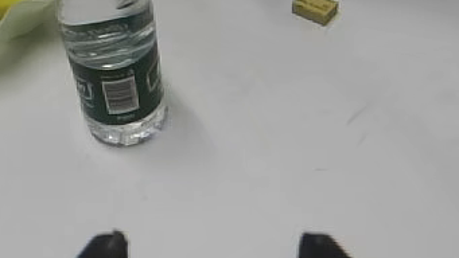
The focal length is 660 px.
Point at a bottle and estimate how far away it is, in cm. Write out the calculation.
Location: (105, 19)
Endpoints: (60, 27), (152, 13)
Apparent size = sqrt((152 - 60)**2 + (27 - 13)**2) = 93 px
Actual size ~ 5.3 cm
Distance from the camera = focal length * actual size / apparent size = 660 * 5.3 / 93 = 37.6 cm
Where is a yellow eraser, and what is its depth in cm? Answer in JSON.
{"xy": [311, 6], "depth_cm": 52.6}
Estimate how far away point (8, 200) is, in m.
0.43
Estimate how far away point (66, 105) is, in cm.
48.3
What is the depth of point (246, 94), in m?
0.48
